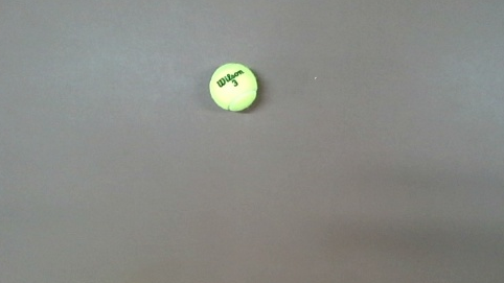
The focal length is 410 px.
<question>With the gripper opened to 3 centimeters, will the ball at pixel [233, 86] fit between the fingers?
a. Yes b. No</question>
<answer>b</answer>
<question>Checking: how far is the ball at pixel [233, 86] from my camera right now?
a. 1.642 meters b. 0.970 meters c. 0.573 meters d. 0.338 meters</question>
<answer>c</answer>
